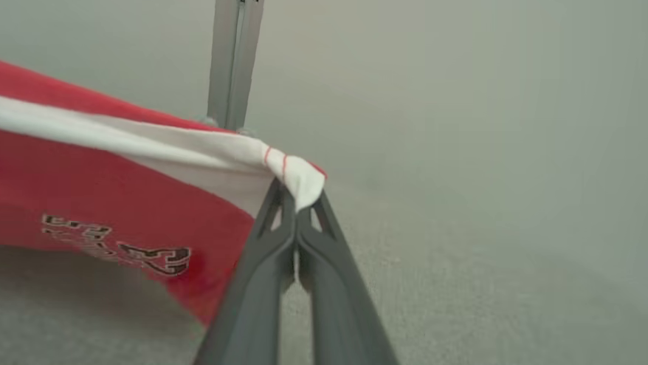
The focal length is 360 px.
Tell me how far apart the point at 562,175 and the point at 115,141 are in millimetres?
715

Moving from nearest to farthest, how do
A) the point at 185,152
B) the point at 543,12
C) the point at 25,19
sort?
the point at 185,152, the point at 543,12, the point at 25,19

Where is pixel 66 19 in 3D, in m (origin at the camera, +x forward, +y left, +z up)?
(0.591, 0.469, 0.297)

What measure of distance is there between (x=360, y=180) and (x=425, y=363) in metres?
0.468

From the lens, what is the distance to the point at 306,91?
62.1cm

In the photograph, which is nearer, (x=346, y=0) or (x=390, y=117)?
(x=346, y=0)

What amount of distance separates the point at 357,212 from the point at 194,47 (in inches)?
17.42

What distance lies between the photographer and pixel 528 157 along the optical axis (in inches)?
25.22

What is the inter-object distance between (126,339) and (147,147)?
143mm

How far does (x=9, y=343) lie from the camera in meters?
0.173

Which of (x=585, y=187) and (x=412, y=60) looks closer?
(x=412, y=60)

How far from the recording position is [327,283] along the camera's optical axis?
0.070m

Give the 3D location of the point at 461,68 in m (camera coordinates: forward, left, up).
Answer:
(0.574, -0.212, 0.177)

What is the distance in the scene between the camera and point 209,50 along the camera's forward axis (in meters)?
0.601

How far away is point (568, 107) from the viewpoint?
590 mm

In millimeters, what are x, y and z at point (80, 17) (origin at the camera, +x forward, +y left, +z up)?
(587, 440, 298)

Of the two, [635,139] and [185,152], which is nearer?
[185,152]

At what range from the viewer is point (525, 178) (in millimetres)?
661

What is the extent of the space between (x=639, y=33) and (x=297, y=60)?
48.7cm

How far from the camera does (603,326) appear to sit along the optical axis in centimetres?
33.2

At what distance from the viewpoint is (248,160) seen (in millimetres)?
104

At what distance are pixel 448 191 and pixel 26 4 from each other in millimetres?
855

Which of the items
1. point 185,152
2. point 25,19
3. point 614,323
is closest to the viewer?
point 185,152
